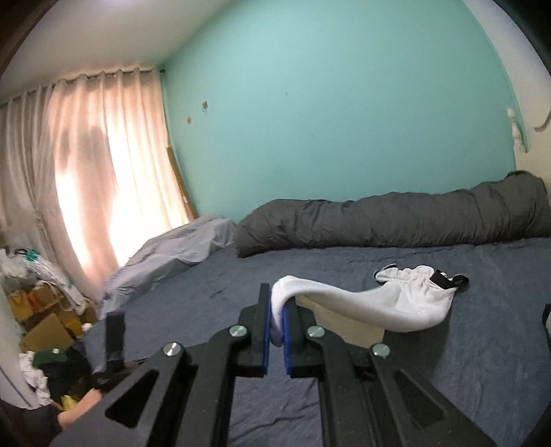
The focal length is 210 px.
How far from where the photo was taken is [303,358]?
0.239ft

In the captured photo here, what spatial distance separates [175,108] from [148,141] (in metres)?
0.485

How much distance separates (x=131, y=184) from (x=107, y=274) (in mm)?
833

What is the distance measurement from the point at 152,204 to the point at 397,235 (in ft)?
6.491

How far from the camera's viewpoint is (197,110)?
165.1cm

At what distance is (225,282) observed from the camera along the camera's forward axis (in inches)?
37.65

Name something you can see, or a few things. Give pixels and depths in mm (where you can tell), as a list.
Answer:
- bed (448, 378)
- white garment (386, 303)
- grey duvet roll (396, 217): 816 mm
- teal wall (327, 120): 1119 mm
- curtain (86, 172)

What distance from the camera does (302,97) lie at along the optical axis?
1137 mm

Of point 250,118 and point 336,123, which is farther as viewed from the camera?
point 250,118

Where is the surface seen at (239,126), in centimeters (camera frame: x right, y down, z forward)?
(-26.9, -84.3, 147.6)

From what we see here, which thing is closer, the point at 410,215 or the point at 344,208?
the point at 410,215

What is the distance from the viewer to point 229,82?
1369 mm

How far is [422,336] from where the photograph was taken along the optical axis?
0.372m

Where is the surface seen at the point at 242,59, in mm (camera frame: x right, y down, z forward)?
(-251, -1388, 1225)

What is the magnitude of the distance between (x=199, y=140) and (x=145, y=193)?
71.9 centimetres

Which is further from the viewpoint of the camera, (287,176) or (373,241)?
(287,176)

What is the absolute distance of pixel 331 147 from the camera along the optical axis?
117.0 cm

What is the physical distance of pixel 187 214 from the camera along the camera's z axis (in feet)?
6.902
